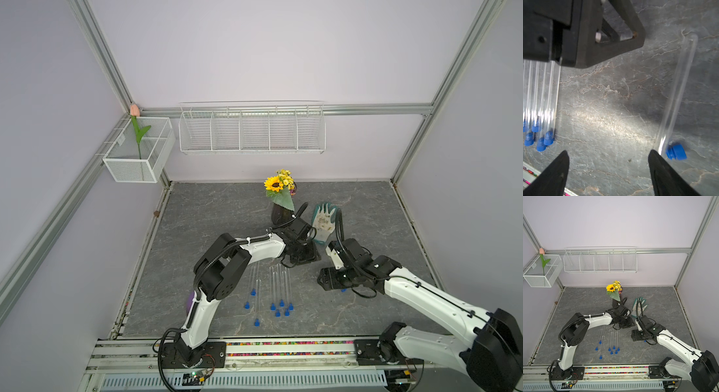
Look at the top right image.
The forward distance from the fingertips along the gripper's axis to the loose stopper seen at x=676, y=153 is 1.3 inches.
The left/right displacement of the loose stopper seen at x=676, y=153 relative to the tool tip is 3.4 inches right.
